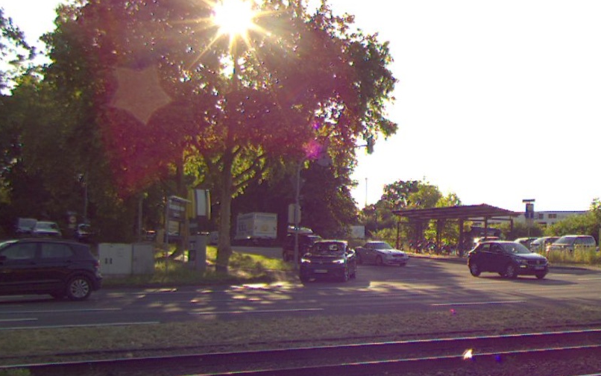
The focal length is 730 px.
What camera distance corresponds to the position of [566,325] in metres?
11.7

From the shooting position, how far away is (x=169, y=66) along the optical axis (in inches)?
1551

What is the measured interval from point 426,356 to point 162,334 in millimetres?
3759

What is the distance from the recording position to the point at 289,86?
1480 inches

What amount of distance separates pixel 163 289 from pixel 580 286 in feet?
41.8

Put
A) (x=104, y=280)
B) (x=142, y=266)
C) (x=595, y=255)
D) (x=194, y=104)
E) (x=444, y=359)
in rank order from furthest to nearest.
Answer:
(x=595, y=255) > (x=194, y=104) > (x=142, y=266) > (x=104, y=280) > (x=444, y=359)

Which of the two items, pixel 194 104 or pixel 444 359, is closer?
pixel 444 359

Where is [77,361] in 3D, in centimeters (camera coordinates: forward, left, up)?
(891, 257, -195)

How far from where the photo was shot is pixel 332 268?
95.9ft

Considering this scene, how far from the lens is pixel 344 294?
64.7 ft

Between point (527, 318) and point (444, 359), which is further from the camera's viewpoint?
point (527, 318)

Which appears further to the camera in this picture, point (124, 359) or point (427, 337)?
point (427, 337)

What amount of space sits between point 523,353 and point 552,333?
2350 millimetres

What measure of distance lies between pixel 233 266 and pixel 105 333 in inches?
877

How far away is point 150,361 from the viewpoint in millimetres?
9151

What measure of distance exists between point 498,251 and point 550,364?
23.1 meters

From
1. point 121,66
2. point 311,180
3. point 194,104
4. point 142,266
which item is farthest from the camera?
point 311,180

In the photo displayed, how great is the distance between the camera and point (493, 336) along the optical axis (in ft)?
36.3

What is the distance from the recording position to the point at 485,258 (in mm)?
31280

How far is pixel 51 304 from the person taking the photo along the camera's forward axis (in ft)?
54.7

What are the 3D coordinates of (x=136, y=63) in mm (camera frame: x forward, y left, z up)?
(31249, 6490, 4790)

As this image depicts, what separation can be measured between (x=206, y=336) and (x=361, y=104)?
116 feet

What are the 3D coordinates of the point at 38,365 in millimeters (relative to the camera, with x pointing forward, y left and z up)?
(8711, 2934, -1947)
